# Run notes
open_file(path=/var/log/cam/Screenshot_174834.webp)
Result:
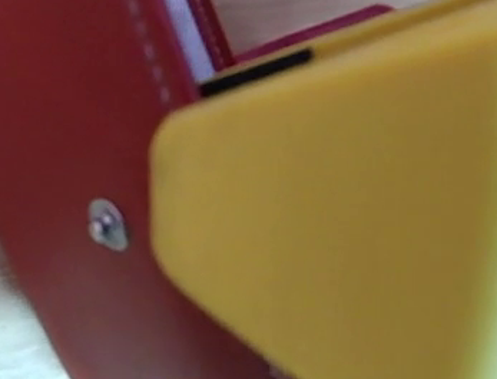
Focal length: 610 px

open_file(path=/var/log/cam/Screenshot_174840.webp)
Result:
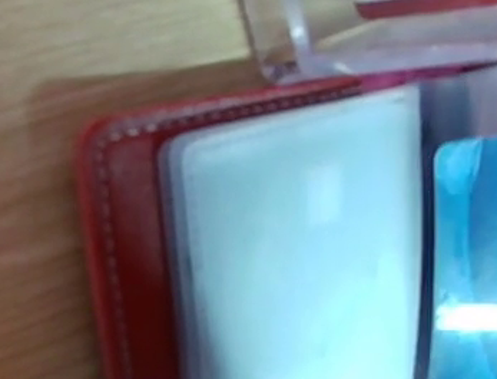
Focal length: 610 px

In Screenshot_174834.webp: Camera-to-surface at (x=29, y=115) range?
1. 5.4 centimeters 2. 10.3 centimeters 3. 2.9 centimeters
2
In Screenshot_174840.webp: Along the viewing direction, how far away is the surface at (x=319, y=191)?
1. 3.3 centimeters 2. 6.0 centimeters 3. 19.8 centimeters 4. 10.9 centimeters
4
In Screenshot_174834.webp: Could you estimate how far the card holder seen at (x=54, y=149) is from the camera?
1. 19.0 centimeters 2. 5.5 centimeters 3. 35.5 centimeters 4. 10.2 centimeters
4
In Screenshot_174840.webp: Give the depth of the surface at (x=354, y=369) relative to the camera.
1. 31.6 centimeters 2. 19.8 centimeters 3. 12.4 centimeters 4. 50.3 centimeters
3
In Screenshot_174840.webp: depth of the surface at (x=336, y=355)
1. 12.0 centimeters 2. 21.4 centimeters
1
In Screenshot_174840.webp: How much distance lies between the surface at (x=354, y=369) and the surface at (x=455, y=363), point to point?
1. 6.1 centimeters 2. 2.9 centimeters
2
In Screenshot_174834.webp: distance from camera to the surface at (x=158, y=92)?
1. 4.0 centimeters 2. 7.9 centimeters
2
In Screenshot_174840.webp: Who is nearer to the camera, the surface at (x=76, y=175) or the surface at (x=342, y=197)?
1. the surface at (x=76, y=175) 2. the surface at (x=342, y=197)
1
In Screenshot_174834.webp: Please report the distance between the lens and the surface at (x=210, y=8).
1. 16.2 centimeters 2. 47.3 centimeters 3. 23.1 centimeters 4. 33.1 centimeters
1
